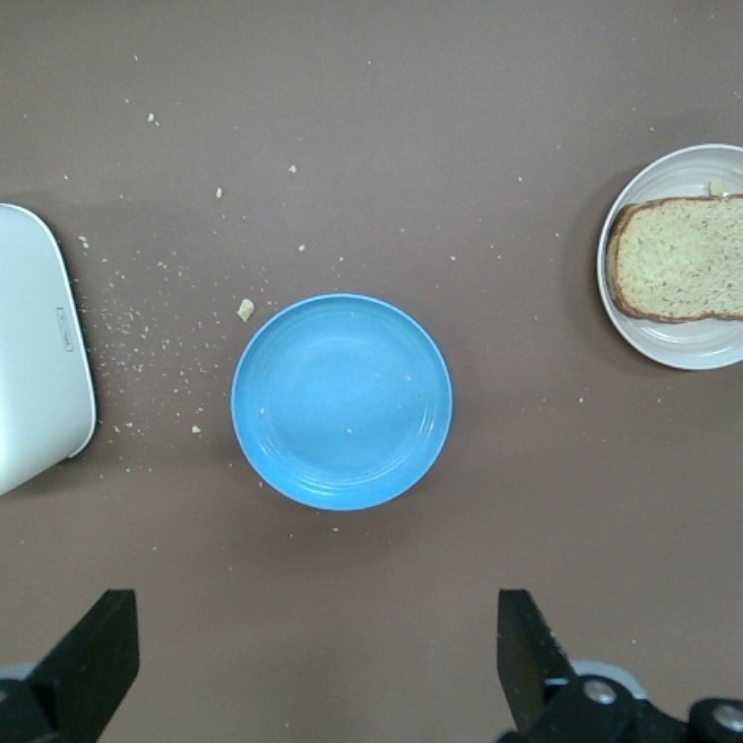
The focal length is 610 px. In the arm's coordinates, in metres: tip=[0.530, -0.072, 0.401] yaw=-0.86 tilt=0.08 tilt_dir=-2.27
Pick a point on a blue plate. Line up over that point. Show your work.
Blue plate: at (339, 401)
Going straight down, the gripper lands at: (341, 365)
Error right in the picture ~ -0.002 m
Error up in the picture ~ -0.035 m
Picture right, in the arm's axes = (cos(yaw), sin(yaw)) = (cos(-0.86), sin(-0.86)) = (0.652, -0.758)
Picture up, in the arm's axes = (-sin(yaw), cos(yaw)) = (0.758, 0.652)
Move = error right * picture right + error up * picture up = -0.002 * (0.652, -0.758) + (-0.035) * (0.758, 0.652) = (-0.028, -0.021) m
Target = tip + move = (0.530, -0.072) + (-0.028, -0.021) = (0.502, -0.093) m
Distance to move = sqrt((-0.028)**2 + (-0.021)**2) = 0.035 m
Lined up to begin with (within 0.02 m)? 0.035 >= 0.02, so no
